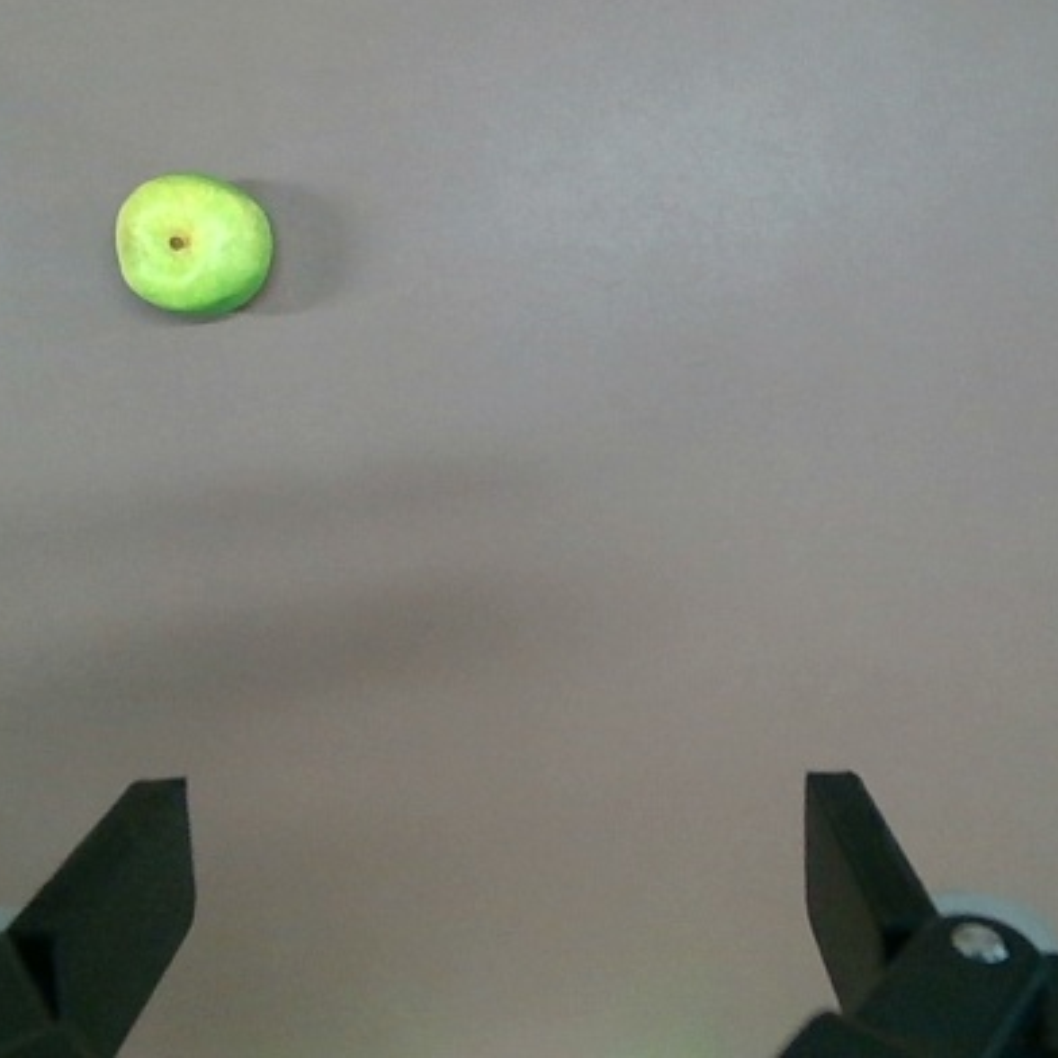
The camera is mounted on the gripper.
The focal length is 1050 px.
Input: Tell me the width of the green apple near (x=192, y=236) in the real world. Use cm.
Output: 8.1cm
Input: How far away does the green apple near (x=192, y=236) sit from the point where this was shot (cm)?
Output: 55.3cm
